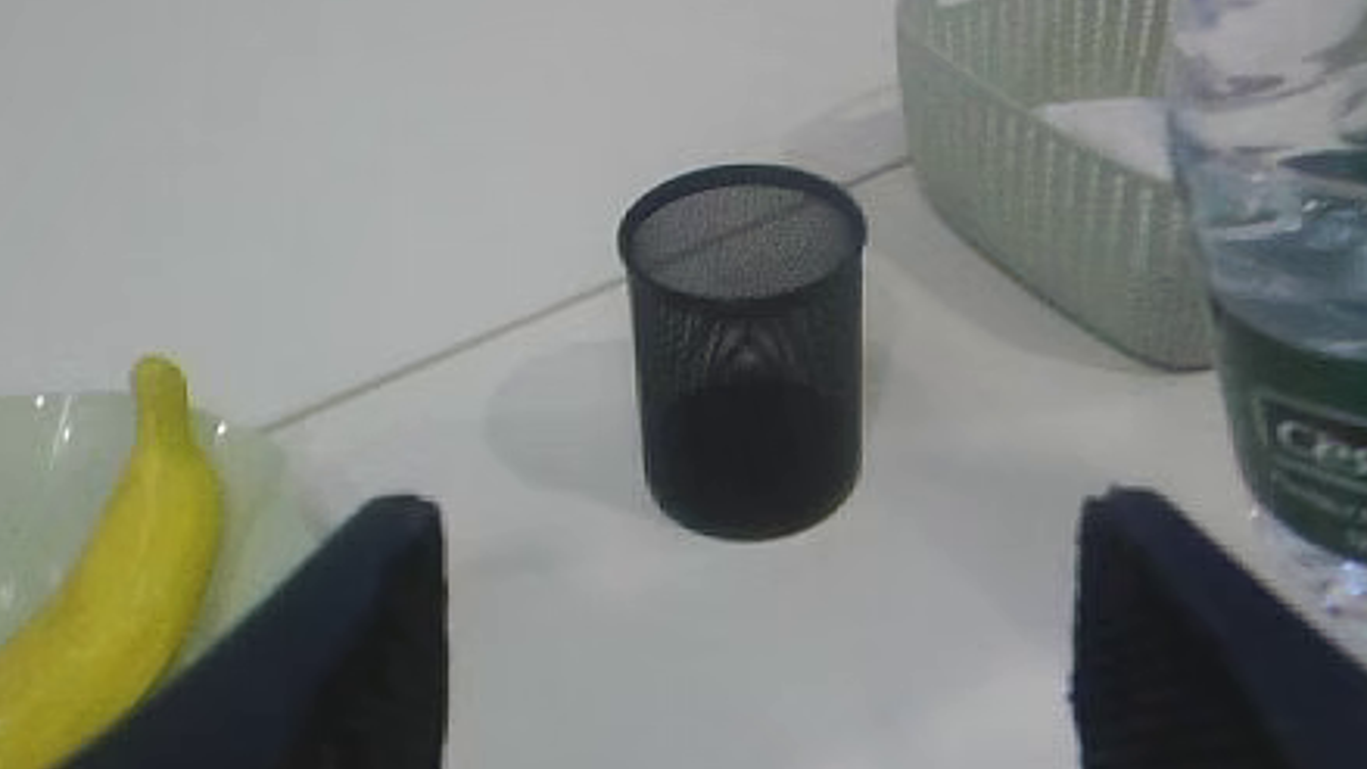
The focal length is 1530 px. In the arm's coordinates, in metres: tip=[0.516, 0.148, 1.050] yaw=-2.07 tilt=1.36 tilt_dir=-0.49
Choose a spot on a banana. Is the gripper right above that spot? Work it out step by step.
Banana: at (29, 667)
Where the gripper would land: below the image
Offset right in the image ≈ -0.209 m
Offset up in the image ≈ 0.214 m
Image right, in the arm's axes = (cos(yaw), sin(yaw)) = (cos(-2.07), sin(-2.07)) = (-0.479, -0.878)
Image up, in the arm's axes = (-sin(yaw), cos(yaw)) = (0.878, -0.479)
Move = offset right × image right + offset up × image up = -0.209 × (-0.479, -0.878) + 0.214 × (0.878, -0.479) = (0.288, 0.081) m
New position = tip + move = (0.516, 0.148) + (0.288, 0.081) = (0.804, 0.229) m
Length of the move = √(0.288² + 0.081²) = 0.299 m
Lined up (within 0.02 m)? 0.299 ≥ 0.02, so no
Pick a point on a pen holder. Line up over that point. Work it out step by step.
Pen holder: at (742, 347)
Where the gripper would land: below the image
Offset right in the image ≈ -0.003 m
Offset up in the image ≈ 0.297 m
Image right, in the arm's axes = (cos(yaw), sin(yaw)) = (cos(-2.07), sin(-2.07)) = (-0.479, -0.878)
Image up, in the arm's axes = (-sin(yaw), cos(yaw)) = (0.878, -0.479)
Move = offset right × image right + offset up × image up = -0.003 × (-0.479, -0.878) + 0.297 × (0.878, -0.479) = (0.262, -0.140) m
New position = tip + move = (0.516, 0.148) + (0.262, -0.140) = (0.778, 0.008) m
Length of the move = √(0.262² + (-0.140)²) = 0.297 m
Lined up before moving (within 0.02 m)? 0.297 ≥ 0.02, so no
